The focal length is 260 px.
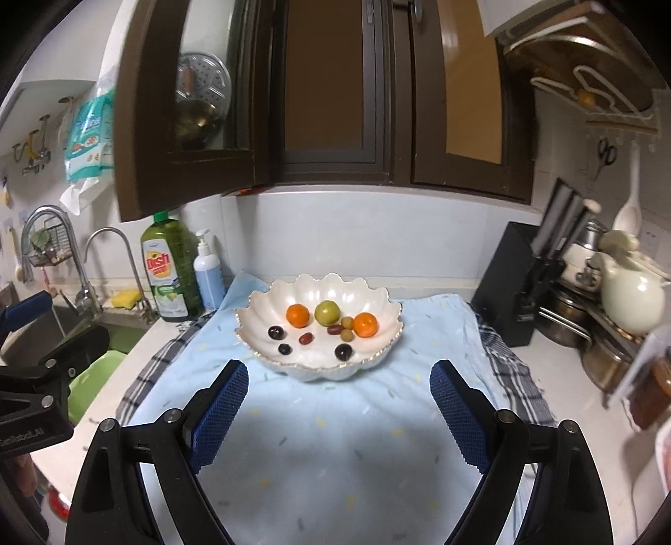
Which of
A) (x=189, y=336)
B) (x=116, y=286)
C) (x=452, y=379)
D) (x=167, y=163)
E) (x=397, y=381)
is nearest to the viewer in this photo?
(x=452, y=379)

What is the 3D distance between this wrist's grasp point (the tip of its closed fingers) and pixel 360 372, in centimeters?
28.1

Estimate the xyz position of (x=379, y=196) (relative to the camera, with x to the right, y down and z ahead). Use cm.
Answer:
(8.1, -18.4, 49.3)

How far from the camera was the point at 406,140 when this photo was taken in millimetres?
493

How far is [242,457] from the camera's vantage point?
251 millimetres

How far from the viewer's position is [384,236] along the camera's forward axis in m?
0.53

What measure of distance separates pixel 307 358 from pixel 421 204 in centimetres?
37.5

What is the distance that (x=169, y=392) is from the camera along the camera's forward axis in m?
0.32

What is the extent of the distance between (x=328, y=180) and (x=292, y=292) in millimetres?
274

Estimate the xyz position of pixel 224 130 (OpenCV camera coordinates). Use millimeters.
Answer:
(-228, -315, 409)

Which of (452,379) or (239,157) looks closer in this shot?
(452,379)

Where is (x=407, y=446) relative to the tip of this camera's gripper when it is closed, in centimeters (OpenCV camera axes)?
(8.3, 16.0, 14.1)

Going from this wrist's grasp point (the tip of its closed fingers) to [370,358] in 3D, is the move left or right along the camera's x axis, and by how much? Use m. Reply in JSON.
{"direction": "right", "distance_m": 0.041}

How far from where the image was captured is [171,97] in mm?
211

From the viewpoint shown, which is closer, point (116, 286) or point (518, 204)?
point (518, 204)

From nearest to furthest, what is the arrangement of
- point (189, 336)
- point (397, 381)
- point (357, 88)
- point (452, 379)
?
point (452, 379), point (397, 381), point (189, 336), point (357, 88)

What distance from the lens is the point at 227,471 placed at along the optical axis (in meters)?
0.23

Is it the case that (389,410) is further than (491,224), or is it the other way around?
(491,224)

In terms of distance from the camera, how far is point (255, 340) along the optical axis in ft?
1.37

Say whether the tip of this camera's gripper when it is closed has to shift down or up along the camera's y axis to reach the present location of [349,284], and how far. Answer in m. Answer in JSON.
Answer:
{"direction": "up", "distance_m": 0.045}

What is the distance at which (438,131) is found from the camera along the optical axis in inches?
18.72

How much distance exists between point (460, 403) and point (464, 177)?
0.60m

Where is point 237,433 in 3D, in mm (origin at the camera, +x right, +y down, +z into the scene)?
(-133, 190, 282)

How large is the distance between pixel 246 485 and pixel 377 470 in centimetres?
15.2

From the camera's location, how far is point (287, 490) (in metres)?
0.22

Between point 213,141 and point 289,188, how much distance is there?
199 mm

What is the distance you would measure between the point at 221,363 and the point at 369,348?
0.837ft
